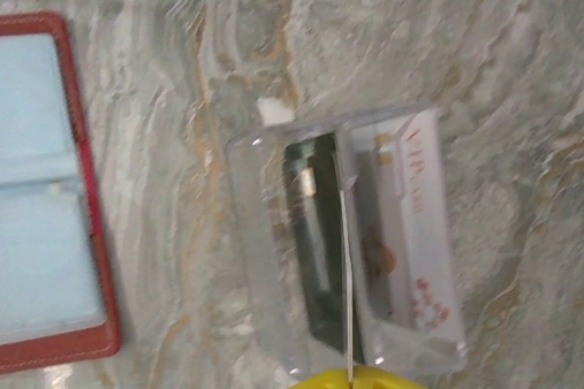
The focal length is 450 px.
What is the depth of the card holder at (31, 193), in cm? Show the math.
Real span ≈ 16.2 cm
Opposite edges: (47, 12), (47, 366)
Span in the image = 366 − 12 = 354 px
Depth = focal length × real span / span in the image = 450 × 16.2 / 354 = 20.6 cm
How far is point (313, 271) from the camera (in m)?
0.206
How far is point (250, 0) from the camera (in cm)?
21.0
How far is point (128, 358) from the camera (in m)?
0.218
